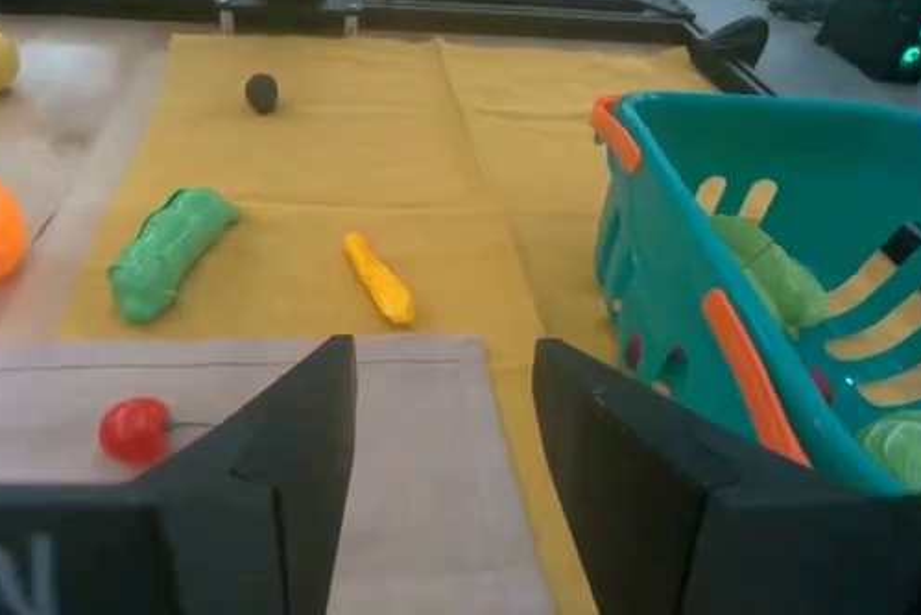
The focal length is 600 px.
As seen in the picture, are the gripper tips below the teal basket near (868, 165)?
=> yes
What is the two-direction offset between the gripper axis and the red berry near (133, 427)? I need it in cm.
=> left: 10 centimeters / down: 7 centimeters
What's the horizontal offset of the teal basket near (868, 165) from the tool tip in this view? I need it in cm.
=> right: 22 centimeters
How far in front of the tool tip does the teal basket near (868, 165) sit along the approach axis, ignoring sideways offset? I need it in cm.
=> about 19 centimeters
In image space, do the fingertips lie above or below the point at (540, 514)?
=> above
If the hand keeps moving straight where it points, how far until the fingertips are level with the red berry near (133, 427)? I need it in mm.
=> about 88 millimeters
